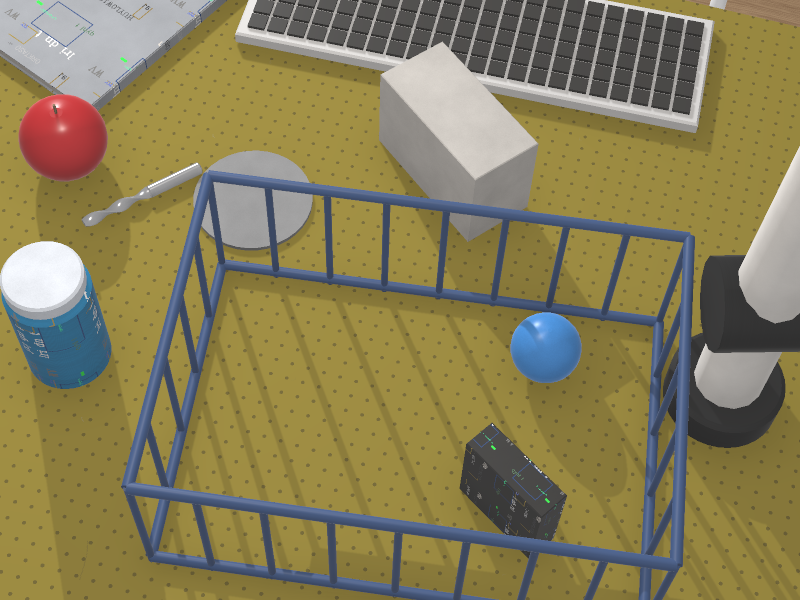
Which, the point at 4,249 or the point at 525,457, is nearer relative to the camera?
the point at 525,457

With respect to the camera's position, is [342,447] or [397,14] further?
[397,14]

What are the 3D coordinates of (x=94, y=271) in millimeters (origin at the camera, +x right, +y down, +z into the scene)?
(-258, -24, 1191)

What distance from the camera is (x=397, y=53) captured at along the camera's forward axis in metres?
1.301

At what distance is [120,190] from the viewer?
123.4 centimetres

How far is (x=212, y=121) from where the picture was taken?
127.6 centimetres

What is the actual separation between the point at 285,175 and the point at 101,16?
250 mm

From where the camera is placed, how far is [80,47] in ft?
4.267

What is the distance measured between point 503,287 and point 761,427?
0.242m

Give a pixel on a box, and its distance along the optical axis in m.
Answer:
[455,137], 1.158 m

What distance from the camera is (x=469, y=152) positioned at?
115.1 cm

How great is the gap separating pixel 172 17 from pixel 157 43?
0.112ft

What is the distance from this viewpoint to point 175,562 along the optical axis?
1051 mm

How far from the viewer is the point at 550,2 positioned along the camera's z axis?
1338 mm

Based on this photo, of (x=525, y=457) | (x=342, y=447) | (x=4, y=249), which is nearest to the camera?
(x=525, y=457)

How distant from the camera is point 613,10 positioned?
1335 millimetres

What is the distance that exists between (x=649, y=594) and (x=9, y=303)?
0.519m

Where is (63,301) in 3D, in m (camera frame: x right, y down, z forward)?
(-0.246, 0.001, 1.031)
